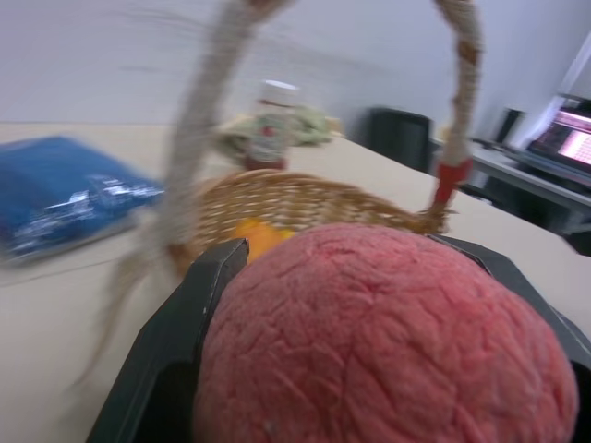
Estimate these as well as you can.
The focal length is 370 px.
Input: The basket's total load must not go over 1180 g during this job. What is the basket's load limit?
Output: The load limit is 1180 g.
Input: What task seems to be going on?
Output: Moving a held object to or from a basket
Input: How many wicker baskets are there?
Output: There is one wicker basket.
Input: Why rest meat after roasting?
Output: Resting lets the juices settle so the meat stays moist when cut.
Input: Point (517, 305): more than 12 centimetres from the lens or not?
Output: No.
Input: How far away from the viewer does point (453, 192) sit in cm? Digits only.
Output: 26
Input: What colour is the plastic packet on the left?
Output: The plastic packet is blue.
Input: am i right that point (452, 160) is further from camera than the spot at pixel (370, 341)
Output: Yes.
